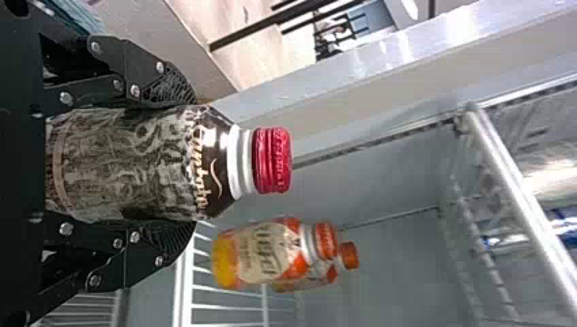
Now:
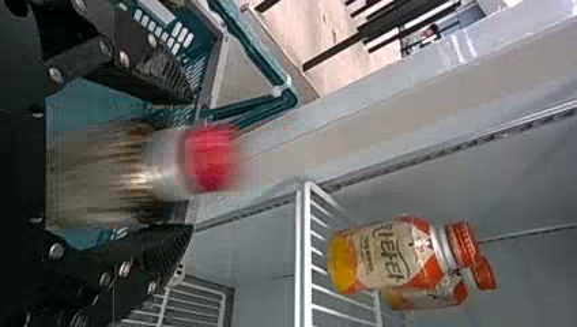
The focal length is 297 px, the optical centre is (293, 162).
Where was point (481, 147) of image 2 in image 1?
[347, 156]
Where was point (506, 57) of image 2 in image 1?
[357, 90]
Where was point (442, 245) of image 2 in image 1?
[309, 243]
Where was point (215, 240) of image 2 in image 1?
hidden
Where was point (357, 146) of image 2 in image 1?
hidden
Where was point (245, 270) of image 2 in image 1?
hidden
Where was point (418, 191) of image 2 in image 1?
[300, 190]
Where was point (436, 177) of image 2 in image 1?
[313, 179]
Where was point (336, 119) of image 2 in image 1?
hidden
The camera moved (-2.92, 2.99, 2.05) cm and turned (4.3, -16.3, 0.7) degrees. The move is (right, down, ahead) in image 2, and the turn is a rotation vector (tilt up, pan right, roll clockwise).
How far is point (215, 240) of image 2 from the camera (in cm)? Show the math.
Match in image 1: hidden, so can't triangulate
Depth by eye ≈ 48.7 cm
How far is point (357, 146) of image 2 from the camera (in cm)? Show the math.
Match in image 1: hidden, so can't triangulate
Depth by eye ≈ 28.6 cm
